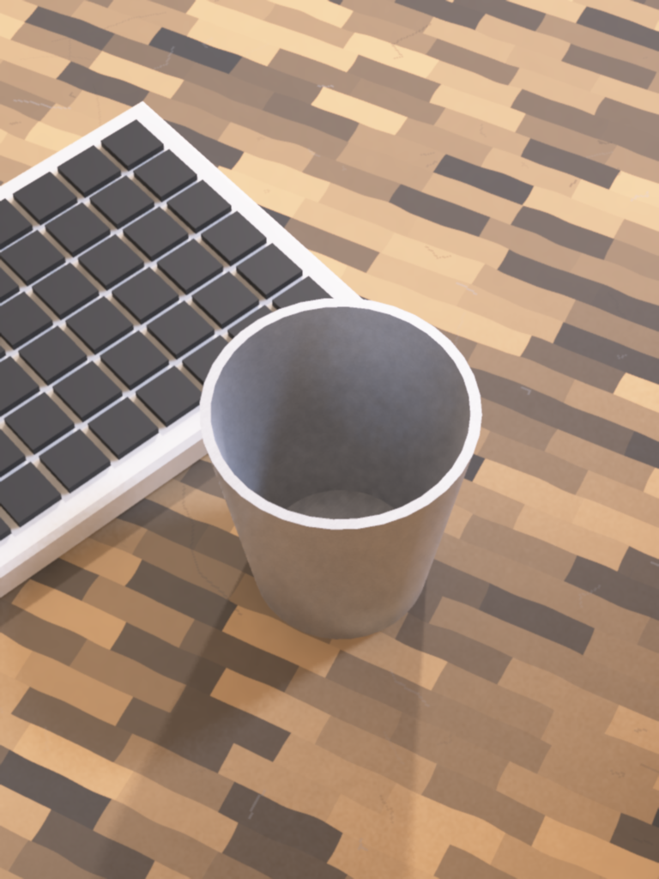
From this vantage point, how far off is the point at (313, 273)? Use a full sentence. -> The point at (313, 273) sits 62.7 centimeters from the camera.
what depth is the point at (358, 369) at
Use a full sentence. -> The distance from the camera to the point at (358, 369) is 55.0 centimeters.
The cup at (340, 452) is how far from the camera? Use a full sentence. -> From the lens, the cup at (340, 452) is about 57.7 centimeters away.
distance from camera to the point at (327, 503)? Use a full sentence. -> The z-distance from the camera to the point at (327, 503) is 58.8 centimeters.
the depth at the point at (105, 411)? Use a full sentence. -> The camera is separated from the point at (105, 411) by 59.2 centimeters.
From the camera, how far is the point at (156, 276)? Use a full sentence. -> From the look of it, the point at (156, 276) is 62.3 centimeters from the camera.
What's the z-distance of the point at (68, 543) from the camera? Use a full sentence. -> The depth of the point at (68, 543) is 57.8 centimeters.
Would the point at (504, 246) be more than 140 centimeters from the camera in this shot? -> No.
